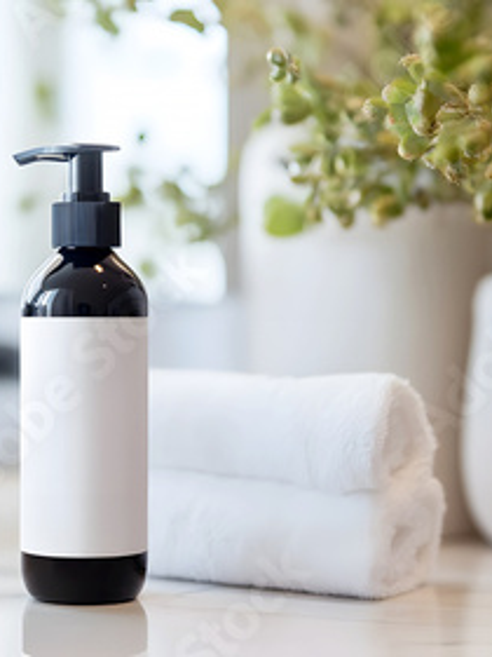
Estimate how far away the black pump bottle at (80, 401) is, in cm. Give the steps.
Edge pixels: (77, 142), (89, 604)
Actual size ≈ 23.8 cm
Size in the image = √((89 - 77)² + (604 - 142)²) = 462 px
Focal length ≈ 1300 px
Distance = focal length · actual size / size in the image = 1300 · 23.8 / 462 = 67.0 cm
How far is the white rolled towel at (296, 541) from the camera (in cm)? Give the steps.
Edge pixels: (147, 532), (441, 538)
Actual size ≈ 16.4 cm
Size in the image = √((441 - 147)² + (538 - 532)²) = 294 px
Distance = focal length · actual size / size in the image = 1300 · 16.4 / 294 = 72.5 cm
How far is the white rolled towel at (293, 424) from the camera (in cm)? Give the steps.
Edge pixels: (149, 431), (435, 437)
Actual size ≈ 16.1 cm
Size in the image = √((435 - 149)² + (437 - 431)²) = 286 px
Distance = focal length · actual size / size in the image = 1300 · 16.1 / 286 = 73.2 cm
